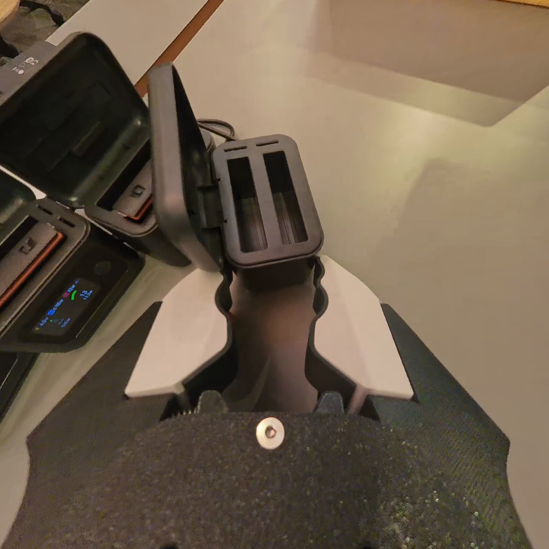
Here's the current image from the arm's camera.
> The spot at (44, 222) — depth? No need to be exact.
12 centimetres
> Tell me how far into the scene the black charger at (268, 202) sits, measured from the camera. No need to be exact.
11 centimetres
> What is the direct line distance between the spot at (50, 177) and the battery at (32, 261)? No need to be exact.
4 centimetres
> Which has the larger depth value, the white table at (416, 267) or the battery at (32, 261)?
the white table
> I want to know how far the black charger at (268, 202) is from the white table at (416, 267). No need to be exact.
11 centimetres
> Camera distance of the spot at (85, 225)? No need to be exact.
12 centimetres
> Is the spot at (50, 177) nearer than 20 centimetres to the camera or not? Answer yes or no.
yes
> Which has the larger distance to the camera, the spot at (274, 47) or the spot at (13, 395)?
the spot at (274, 47)
